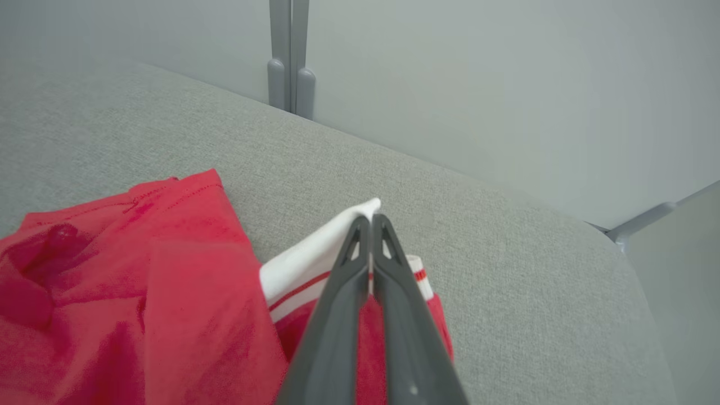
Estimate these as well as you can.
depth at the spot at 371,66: 0.565 m
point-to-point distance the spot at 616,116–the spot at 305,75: 0.644 m
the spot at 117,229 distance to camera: 0.190 m
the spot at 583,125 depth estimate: 0.561 m
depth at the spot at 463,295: 0.250 m
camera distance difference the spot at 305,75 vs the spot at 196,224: 0.408 m
